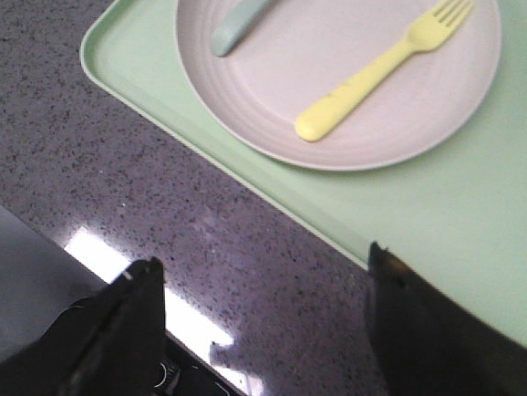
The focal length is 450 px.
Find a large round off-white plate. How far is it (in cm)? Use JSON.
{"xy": [328, 26], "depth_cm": 34.3}
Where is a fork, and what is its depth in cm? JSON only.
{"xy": [434, 26], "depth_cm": 33.1}
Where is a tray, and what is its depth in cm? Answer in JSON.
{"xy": [460, 211], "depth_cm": 29.8}
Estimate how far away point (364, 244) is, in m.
0.293
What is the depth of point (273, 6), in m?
0.351
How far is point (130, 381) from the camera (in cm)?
9.2
